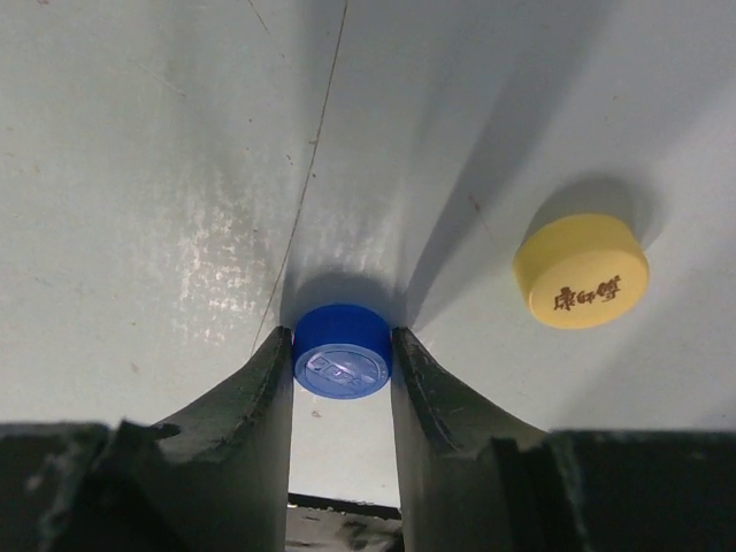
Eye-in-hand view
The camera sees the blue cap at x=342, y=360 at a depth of 137 millimeters.
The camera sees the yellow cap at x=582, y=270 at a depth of 119 millimeters.
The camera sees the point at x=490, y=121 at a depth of 105 millimeters.
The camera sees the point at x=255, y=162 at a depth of 110 millimeters.
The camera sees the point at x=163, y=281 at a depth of 135 millimeters.
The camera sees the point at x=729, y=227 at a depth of 125 millimeters.
